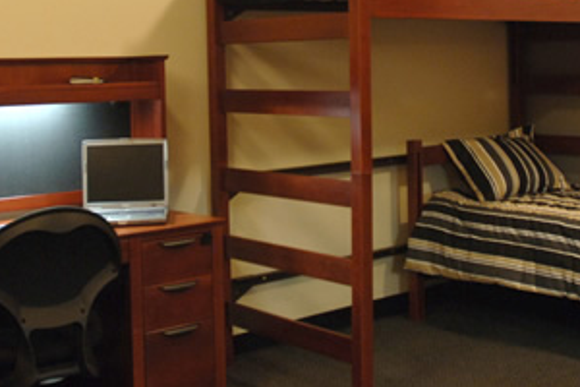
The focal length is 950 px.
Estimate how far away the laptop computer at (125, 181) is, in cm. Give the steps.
Opposite edges: (81, 181), (168, 181)
Real size: about 29.3 cm
Size in the image = 168 - 81 = 87 px
Depth = focal length * real size / size in the image = 950 * 29.3 / 87 = 319.9 cm
